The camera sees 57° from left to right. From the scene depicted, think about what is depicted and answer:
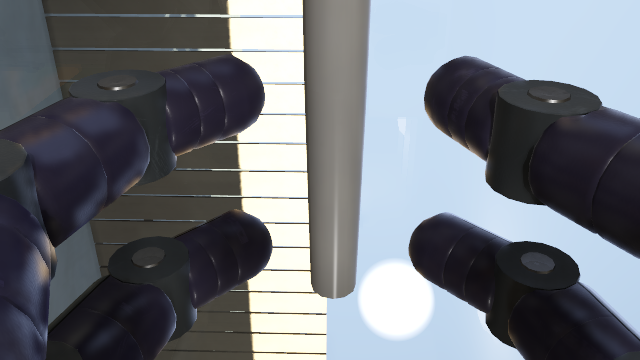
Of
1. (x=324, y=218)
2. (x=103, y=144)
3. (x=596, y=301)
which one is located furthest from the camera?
(x=324, y=218)

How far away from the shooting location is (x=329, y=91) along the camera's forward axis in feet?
0.498

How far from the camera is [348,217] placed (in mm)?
173

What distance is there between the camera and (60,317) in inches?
4.93

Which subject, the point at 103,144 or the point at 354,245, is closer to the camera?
the point at 103,144

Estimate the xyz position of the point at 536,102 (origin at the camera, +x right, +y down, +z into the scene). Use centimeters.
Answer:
(4.1, -1.5, 11.0)

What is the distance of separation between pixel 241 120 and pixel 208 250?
0.035 meters

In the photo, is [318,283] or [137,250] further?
[318,283]

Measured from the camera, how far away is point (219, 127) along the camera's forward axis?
0.431 ft

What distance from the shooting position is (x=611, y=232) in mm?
97

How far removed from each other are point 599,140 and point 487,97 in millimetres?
28

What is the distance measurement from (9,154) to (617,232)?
97 millimetres

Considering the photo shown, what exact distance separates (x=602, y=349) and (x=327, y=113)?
3.32 inches

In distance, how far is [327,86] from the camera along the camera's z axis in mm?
151

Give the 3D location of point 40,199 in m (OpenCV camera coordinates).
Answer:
(-0.044, 0.003, 0.092)

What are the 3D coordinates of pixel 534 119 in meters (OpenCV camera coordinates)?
(0.039, -0.011, 0.107)

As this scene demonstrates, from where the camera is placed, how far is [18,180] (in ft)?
0.281

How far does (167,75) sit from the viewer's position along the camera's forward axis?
0.126m

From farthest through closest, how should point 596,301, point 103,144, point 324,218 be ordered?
point 324,218 > point 596,301 > point 103,144

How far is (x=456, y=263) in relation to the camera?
0.484 ft

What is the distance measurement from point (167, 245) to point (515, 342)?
0.283 feet

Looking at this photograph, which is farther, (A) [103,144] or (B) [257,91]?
(B) [257,91]

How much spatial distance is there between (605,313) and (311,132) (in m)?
0.084
